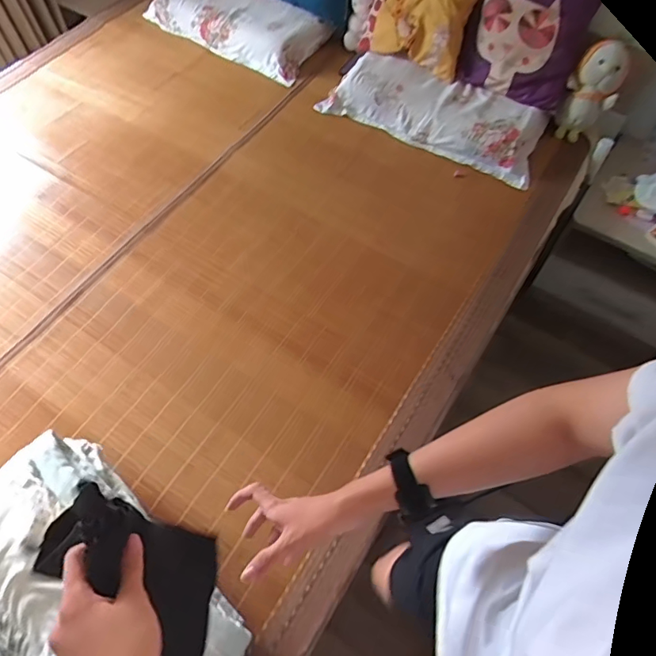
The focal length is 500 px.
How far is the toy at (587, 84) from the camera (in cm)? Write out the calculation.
Endpoints: (613, 39), (570, 142)
Real size ≈ 26.7 cm
Size in pixels = sqrt((613 - 570)^2 + (142 - 39)^2) = 112 px
Depth = focal length * real size / size in pixels = 500 * 26.7 / 112 = 119.2 cm
